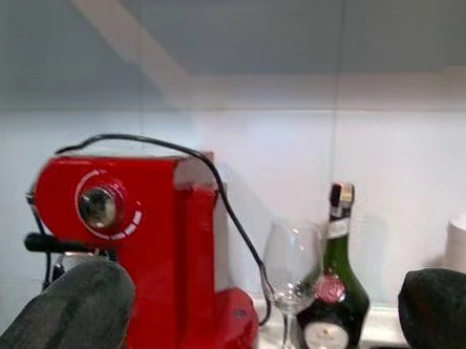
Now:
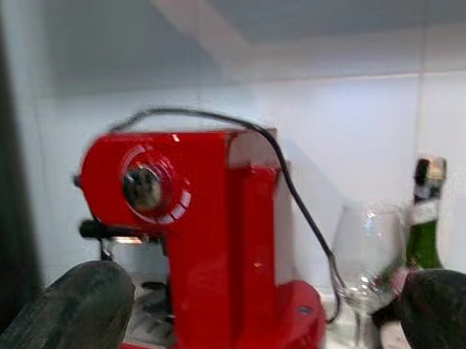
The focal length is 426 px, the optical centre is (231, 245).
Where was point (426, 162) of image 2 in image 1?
[339, 187]
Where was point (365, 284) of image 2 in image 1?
[291, 290]
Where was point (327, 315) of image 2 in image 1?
[259, 318]
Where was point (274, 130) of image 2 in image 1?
[211, 154]
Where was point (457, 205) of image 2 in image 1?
[363, 224]
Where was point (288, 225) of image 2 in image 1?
[224, 239]
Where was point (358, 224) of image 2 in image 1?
[285, 238]
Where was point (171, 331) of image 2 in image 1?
hidden
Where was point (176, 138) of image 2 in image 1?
[128, 163]
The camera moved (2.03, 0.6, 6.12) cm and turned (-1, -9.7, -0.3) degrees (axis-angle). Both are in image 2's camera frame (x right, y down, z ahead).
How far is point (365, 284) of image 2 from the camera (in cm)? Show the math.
In image 1: (291, 290)
Lens distortion: small
With the camera's turn undone = (291, 290) rotated by (1, 9.7, 0.3) degrees = (367, 285)
Shift in x = 367 − 365 = 2 px, too small to triangulate
Estimated depth ≈ 45.7 cm
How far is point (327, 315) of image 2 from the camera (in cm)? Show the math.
In image 1: (259, 318)
Lens distortion: small
With the camera's turn undone = (259, 318) rotated by (1, 9.7, 0.3) degrees = (332, 312)
Shift in x = 332 − 327 = 5 px, too small to triangulate
Estimated depth ≈ 55.3 cm
